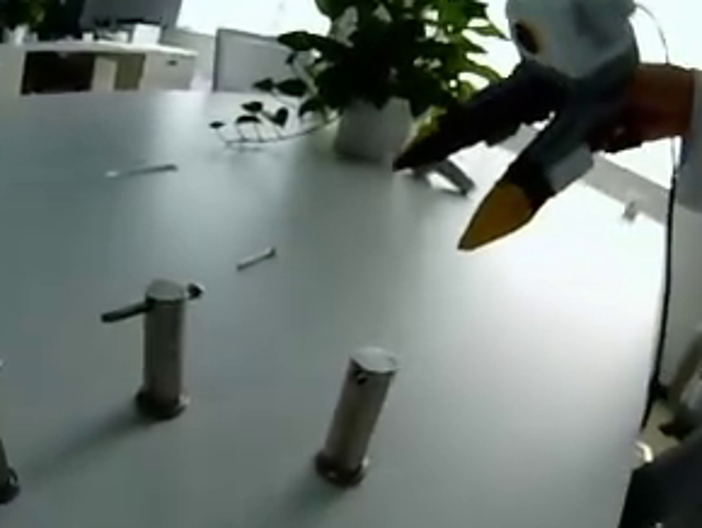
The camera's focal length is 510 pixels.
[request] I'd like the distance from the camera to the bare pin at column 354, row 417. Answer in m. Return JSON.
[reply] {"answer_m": 0.210}
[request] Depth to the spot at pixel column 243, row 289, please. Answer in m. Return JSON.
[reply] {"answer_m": 0.373}
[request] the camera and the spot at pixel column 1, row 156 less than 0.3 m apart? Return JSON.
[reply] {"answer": false}
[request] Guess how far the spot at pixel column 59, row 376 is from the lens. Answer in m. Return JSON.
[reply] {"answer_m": 0.236}
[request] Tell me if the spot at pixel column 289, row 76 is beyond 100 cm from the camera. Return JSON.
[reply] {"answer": true}
